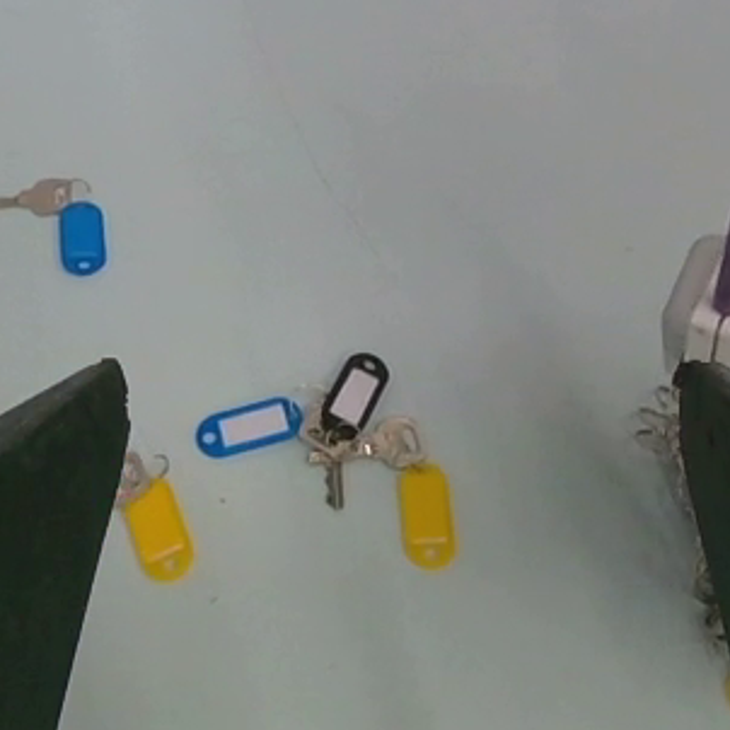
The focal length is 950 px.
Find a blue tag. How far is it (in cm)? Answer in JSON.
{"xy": [80, 223], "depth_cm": 48.8}
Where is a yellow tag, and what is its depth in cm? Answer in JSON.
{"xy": [419, 484], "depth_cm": 41.8}
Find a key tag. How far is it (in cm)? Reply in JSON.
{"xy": [146, 501], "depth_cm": 40.2}
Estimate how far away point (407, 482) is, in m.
0.419
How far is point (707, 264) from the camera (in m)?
0.269
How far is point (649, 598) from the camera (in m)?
0.402
